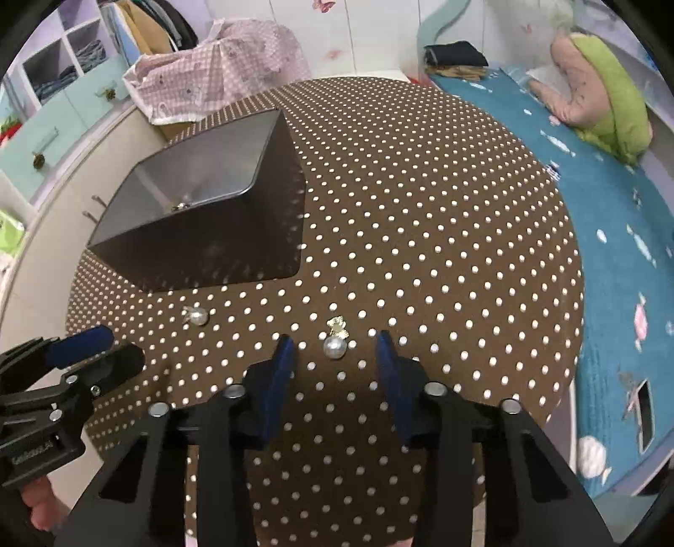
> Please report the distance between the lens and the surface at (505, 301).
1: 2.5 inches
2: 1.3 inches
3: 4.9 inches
3
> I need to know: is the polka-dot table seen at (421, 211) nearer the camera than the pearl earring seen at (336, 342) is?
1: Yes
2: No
2
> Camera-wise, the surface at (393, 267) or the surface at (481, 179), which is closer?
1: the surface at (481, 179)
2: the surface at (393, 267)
2
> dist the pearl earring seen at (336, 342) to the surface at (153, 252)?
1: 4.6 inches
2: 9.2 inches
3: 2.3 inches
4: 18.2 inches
1
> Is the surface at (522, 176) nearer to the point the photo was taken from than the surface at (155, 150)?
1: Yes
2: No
1
